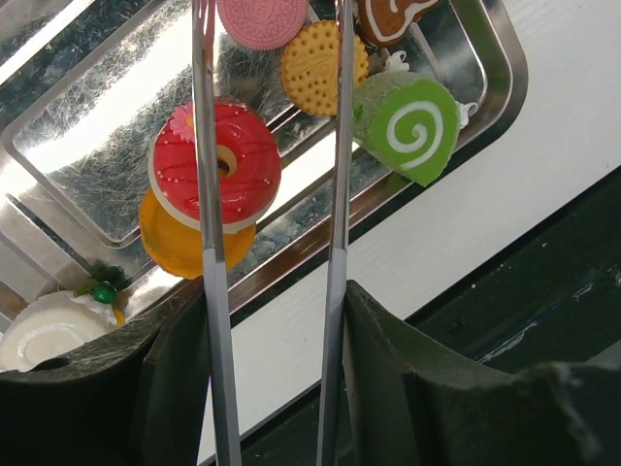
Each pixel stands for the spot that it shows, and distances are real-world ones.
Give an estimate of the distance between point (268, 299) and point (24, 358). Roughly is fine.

About 14 centimeters apart.

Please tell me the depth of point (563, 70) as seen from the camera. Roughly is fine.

The depth is 26 centimeters.

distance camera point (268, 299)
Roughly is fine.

That's 28 centimeters.

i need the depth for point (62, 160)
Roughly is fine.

About 23 centimeters.

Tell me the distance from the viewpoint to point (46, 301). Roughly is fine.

It's roughly 24 centimeters from the lens.

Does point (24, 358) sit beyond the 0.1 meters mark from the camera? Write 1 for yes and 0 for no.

1

